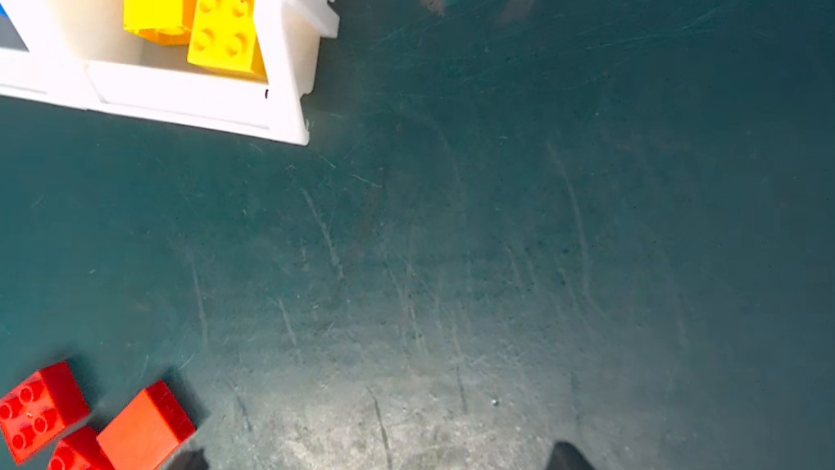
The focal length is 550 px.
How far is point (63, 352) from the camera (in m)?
0.309
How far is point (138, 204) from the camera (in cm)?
30.3
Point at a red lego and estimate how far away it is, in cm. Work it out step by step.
Position in the image: (41, 408)
Edge pixels: (21, 384), (58, 436)
Span in pixels = √((58 − 21)² + (436 − 384)²) = 64 px
Physical span ≈ 3.3 cm
Depth = focal length × physical span ÷ span in pixels = 550 × 3.3 ÷ 64 = 28.4 cm
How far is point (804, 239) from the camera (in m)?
0.229
